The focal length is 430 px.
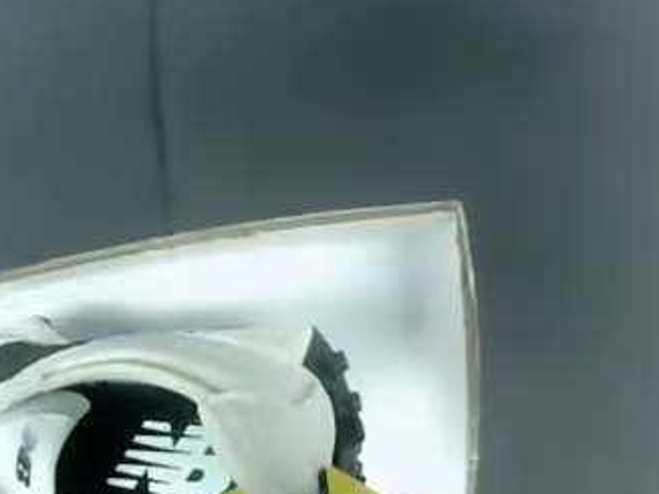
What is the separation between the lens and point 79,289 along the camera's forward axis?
17.7 cm

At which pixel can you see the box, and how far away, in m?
(414,301), 0.173 m

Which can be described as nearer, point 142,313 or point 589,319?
point 142,313

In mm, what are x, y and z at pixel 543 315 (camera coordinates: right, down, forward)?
(149, 43, 268)

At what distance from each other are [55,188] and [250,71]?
171 mm

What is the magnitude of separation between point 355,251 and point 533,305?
6.47 inches

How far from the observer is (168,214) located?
0.275 m

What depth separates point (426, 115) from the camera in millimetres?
268

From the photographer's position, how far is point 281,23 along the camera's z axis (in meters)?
0.269

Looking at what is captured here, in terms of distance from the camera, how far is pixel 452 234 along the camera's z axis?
0.562 ft

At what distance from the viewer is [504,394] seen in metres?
0.270

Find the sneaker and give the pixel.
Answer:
(123,442)

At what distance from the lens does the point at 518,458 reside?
0.890ft

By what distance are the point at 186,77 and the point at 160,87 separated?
0.020m

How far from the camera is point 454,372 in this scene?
0.174 m

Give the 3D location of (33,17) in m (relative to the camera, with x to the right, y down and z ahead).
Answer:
(-0.256, -0.221, 0.274)

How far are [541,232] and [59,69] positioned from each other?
0.384 meters
